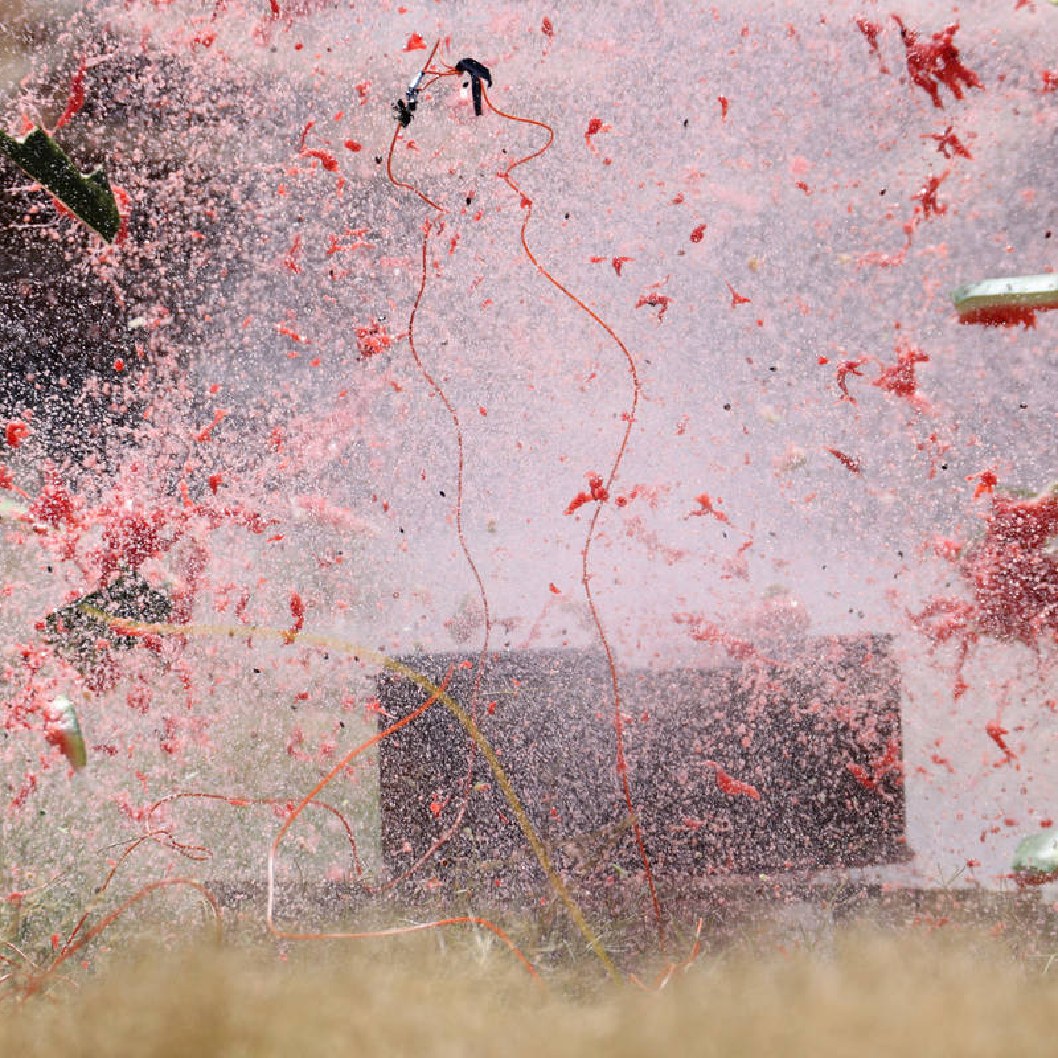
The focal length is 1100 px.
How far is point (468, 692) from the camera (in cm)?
98.9
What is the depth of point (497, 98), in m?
1.018
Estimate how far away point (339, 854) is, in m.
0.977
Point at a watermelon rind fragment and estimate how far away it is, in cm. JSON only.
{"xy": [60, 176], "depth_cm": 99.4}
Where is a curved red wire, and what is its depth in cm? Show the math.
Location: (602, 505)
Opposite edges: (532, 118), (659, 936)
Span in the image = sqrt((659 - 532)^2 + (936 - 118)^2) = 828 px
Actual span ≈ 74.3 cm
Depth = focal length * actual span / span in the image = 1100 * 74.3 / 828 = 98.7 cm
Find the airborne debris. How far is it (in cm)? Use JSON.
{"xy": [1040, 294], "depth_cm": 99.3}
